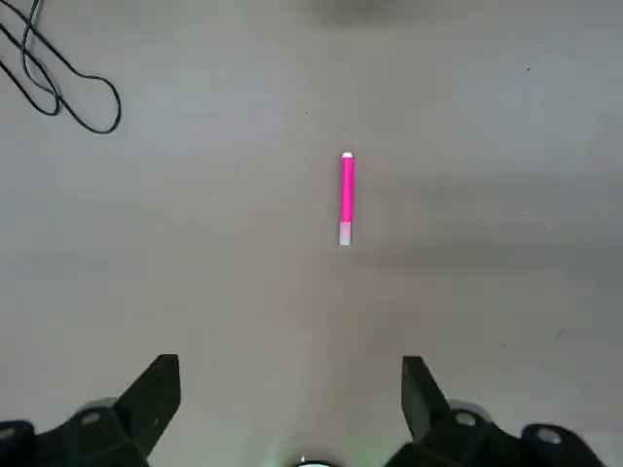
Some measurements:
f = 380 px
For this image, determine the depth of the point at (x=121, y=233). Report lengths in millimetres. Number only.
580
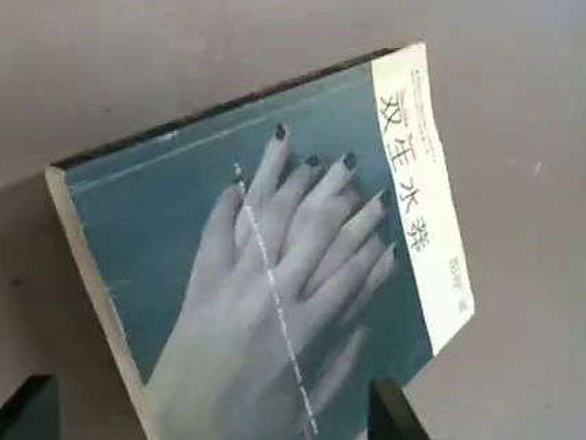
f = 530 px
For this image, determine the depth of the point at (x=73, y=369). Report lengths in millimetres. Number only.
192
